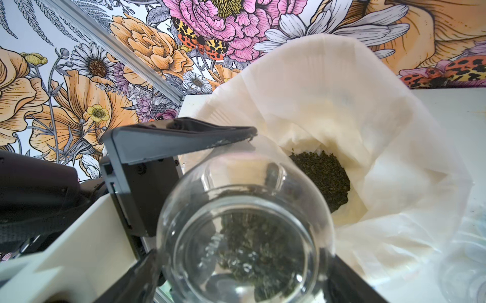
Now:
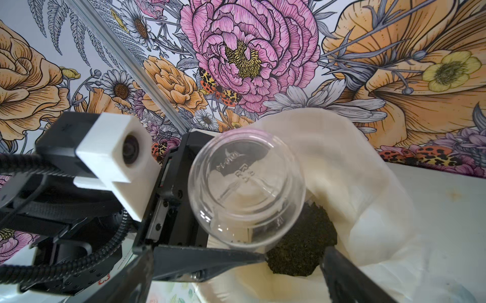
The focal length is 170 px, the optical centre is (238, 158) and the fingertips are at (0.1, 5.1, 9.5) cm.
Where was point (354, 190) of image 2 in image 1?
[367, 131]
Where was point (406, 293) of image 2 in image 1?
[433, 244]
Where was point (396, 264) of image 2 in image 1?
[422, 214]
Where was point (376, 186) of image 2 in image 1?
[397, 121]
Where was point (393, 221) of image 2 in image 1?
[417, 159]
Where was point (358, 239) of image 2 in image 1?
[374, 183]
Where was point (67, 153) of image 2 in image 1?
out of view
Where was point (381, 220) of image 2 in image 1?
[401, 160]
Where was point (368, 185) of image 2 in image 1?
[387, 121]
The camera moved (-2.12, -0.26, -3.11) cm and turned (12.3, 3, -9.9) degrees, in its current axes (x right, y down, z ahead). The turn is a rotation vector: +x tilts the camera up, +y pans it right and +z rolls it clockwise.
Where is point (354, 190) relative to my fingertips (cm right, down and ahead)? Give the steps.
In image 1: (367, 131)
Lens distortion: small
With the camera's turn undone = (367, 131) rotated by (-12.3, -3, 9.9) degrees = (353, 189)
Disparity in x = 353 - 354 = -1 px, too small to triangulate
Depth ≈ 25.1 cm
Right of the camera ≈ 17.1 cm
Down from the camera ≈ 4.4 cm
From the fingertips = (right, down, depth) - fingertips = (17.1, 4.4, 25.1) - (0.1, 5.1, 9.5) = (17.0, -0.7, 15.6) cm
Between the fingers? no
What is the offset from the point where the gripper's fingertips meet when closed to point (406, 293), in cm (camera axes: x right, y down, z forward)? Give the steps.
In image 1: (433, 244)
Lens distortion: small, but non-square pixels can throw off triangulation
Depth ≈ 13.5 cm
Right of the camera ≈ 13.4 cm
Down from the camera ≈ 10.0 cm
From the fingertips = (right, down, depth) - fingertips = (13.4, 10.0, 13.5) - (0.1, 5.1, 9.5) = (13.3, 4.9, 4.0) cm
Between the fingers? no
